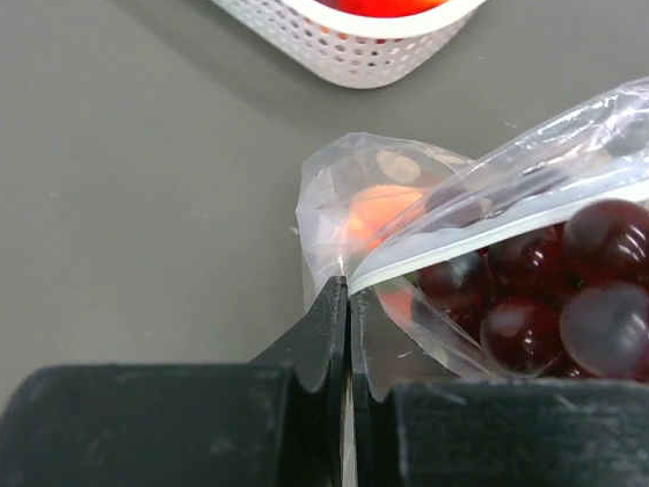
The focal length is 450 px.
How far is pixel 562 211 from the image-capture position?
4.16 inches

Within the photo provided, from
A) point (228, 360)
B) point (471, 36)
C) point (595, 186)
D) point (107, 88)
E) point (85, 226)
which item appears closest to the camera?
point (595, 186)

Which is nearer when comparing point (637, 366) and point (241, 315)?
point (637, 366)

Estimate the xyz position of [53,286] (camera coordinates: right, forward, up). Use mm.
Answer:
(-162, 277, -26)

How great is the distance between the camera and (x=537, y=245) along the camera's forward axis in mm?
109

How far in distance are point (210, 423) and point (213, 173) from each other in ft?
0.948

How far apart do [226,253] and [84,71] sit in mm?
178

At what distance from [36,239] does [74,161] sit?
5.7 cm

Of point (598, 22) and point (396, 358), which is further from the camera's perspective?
point (598, 22)

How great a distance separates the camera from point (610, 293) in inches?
3.58

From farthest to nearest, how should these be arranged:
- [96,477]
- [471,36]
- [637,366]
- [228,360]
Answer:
[471,36], [228,360], [637,366], [96,477]

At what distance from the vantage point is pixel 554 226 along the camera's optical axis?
4.29 inches

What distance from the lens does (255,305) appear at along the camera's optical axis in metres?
0.279

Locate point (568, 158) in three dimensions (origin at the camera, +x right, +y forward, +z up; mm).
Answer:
(65, 116, 23)

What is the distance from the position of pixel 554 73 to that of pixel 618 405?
38.8 centimetres

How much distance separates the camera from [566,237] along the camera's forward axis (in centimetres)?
10.4

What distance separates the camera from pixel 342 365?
0.088m

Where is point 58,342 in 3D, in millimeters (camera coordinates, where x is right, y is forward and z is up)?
(-153, 267, -57)

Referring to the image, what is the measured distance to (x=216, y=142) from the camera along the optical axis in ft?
1.035

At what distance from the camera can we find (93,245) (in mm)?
287

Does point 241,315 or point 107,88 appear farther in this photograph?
point 107,88

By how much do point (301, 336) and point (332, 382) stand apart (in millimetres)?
22
